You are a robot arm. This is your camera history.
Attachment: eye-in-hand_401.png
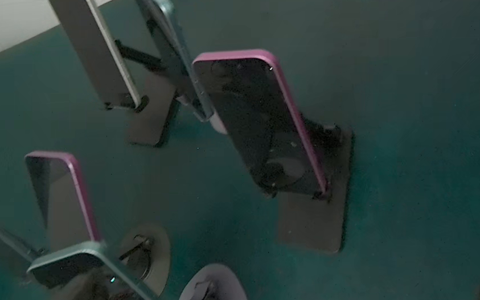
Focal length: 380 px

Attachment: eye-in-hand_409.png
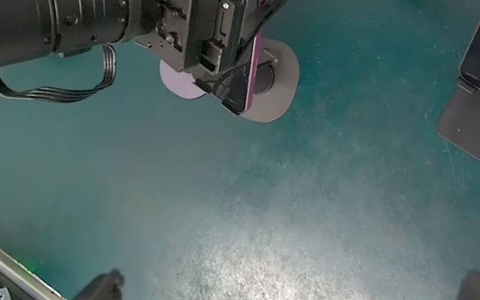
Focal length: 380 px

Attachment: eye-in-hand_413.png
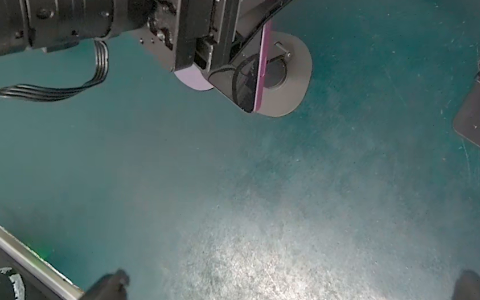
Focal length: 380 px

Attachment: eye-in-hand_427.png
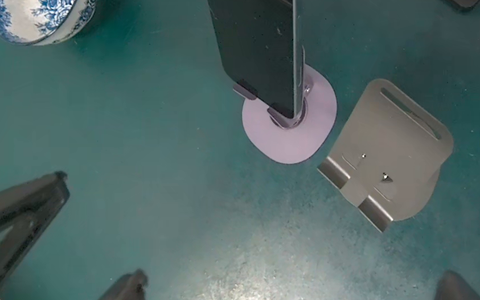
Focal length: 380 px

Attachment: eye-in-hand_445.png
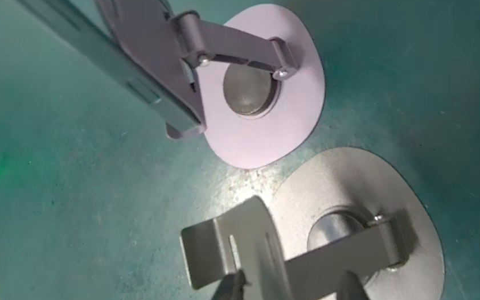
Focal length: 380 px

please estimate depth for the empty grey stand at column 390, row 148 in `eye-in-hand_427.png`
The camera is separated from the empty grey stand at column 390, row 148 in `eye-in-hand_427.png` by 22.7cm.
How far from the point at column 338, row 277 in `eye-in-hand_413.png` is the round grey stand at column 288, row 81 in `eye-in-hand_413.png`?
Between the round grey stand at column 288, row 81 in `eye-in-hand_413.png` and the point at column 338, row 277 in `eye-in-hand_413.png`, the distance is 17.6cm.
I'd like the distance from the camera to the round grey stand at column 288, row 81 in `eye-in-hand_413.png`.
The round grey stand at column 288, row 81 in `eye-in-hand_413.png` is at a depth of 38.4cm.
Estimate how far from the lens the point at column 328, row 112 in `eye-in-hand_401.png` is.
Looking through the camera, the point at column 328, row 112 in `eye-in-hand_401.png` is about 40.8cm away.
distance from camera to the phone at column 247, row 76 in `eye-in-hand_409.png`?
The phone at column 247, row 76 in `eye-in-hand_409.png` is at a depth of 30.8cm.
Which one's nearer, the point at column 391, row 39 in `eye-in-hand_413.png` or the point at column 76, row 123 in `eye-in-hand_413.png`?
In the depth comparison of the point at column 391, row 39 in `eye-in-hand_413.png` and the point at column 76, row 123 in `eye-in-hand_413.png`, the closer one is the point at column 391, row 39 in `eye-in-hand_413.png`.
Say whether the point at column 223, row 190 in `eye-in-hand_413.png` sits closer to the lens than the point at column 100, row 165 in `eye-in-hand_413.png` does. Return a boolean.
True
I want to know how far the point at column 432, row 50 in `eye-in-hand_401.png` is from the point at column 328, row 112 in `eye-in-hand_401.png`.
The distance of the point at column 432, row 50 in `eye-in-hand_401.png` from the point at column 328, row 112 in `eye-in-hand_401.png` is about 12.2cm.
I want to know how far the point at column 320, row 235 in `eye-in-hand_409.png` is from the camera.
The camera sees the point at column 320, row 235 in `eye-in-hand_409.png` at a depth of 36.4cm.
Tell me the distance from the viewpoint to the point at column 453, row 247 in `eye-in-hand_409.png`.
The camera is separated from the point at column 453, row 247 in `eye-in-hand_409.png` by 31.1cm.
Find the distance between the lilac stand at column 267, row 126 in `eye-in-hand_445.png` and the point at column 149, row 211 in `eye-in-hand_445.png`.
As the crow flies, the lilac stand at column 267, row 126 in `eye-in-hand_445.png` to the point at column 149, row 211 in `eye-in-hand_445.png` is 10.0cm.
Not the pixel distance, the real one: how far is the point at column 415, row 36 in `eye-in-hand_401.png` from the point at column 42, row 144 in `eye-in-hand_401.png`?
From the point at column 415, row 36 in `eye-in-hand_401.png` to the point at column 42, row 144 in `eye-in-hand_401.png` it is 59.5cm.
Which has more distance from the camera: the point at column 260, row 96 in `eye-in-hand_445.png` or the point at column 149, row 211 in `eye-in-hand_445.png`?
From the camera's viewpoint, the farther of the point at column 149, row 211 in `eye-in-hand_445.png` and the point at column 260, row 96 in `eye-in-hand_445.png` is the point at column 149, row 211 in `eye-in-hand_445.png`.
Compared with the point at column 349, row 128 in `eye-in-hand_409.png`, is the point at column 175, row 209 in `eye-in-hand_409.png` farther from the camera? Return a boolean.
True
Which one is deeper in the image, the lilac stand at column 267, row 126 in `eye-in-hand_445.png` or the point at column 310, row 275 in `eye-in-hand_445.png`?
Depth comparison of the point at column 310, row 275 in `eye-in-hand_445.png` and the lilac stand at column 267, row 126 in `eye-in-hand_445.png`: the farther is the lilac stand at column 267, row 126 in `eye-in-hand_445.png`.
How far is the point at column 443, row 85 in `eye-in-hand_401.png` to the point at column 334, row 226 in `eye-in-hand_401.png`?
From the point at column 443, row 85 in `eye-in-hand_401.png` to the point at column 334, row 226 in `eye-in-hand_401.png` it is 16.4cm.
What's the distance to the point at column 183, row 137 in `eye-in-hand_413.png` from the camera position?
The range from the camera to the point at column 183, row 137 in `eye-in-hand_413.png` is 44.2cm.
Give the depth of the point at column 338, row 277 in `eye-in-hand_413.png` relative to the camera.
The point at column 338, row 277 in `eye-in-hand_413.png` sits 35.6cm from the camera.
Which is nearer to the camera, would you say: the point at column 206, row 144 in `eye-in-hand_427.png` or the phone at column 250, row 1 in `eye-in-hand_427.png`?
Looking at the point at column 206, row 144 in `eye-in-hand_427.png` and the phone at column 250, row 1 in `eye-in-hand_427.png`, what sits nearer the lens is the phone at column 250, row 1 in `eye-in-hand_427.png`.
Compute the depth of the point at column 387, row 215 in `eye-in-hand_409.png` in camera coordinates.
The distance between the lens and the point at column 387, row 215 in `eye-in-hand_409.png` is 33.7cm.
